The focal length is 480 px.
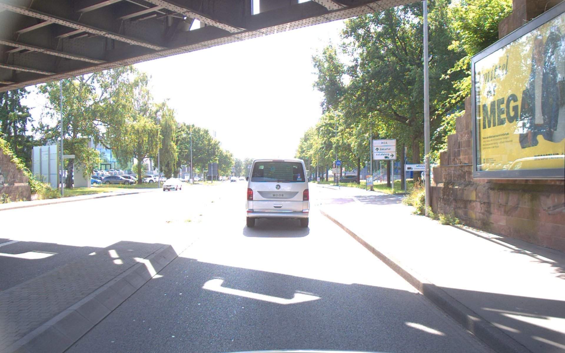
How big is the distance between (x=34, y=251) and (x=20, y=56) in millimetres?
8952

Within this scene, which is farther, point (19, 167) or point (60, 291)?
point (19, 167)

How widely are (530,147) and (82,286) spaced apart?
8.01m

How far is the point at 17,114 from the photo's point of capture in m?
46.6

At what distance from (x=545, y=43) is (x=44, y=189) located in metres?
35.3

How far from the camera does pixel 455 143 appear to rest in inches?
526

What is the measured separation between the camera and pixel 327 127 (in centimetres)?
7301

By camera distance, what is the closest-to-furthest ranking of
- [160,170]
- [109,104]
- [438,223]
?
[438,223] < [109,104] < [160,170]

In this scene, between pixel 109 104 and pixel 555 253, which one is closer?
pixel 555 253

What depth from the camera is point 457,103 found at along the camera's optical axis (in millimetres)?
13136

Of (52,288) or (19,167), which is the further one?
(19,167)

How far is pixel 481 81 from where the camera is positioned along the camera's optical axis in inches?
433

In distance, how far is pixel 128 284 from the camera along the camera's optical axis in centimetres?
617

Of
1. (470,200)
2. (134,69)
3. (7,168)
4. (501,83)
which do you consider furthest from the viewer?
(7,168)

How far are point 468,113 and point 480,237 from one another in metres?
3.05

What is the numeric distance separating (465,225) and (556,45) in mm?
5537

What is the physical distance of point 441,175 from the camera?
14510 mm

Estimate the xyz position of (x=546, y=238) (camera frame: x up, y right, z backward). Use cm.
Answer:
(-114, 483, -884)

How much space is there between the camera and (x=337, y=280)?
7.07m

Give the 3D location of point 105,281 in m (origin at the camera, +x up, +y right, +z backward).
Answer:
(-1.32, -2.34, -6.12)

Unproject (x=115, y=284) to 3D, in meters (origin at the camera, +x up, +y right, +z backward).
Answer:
(-1.33, -2.15, -5.95)

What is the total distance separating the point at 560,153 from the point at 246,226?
7957 mm

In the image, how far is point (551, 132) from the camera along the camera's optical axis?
324 inches
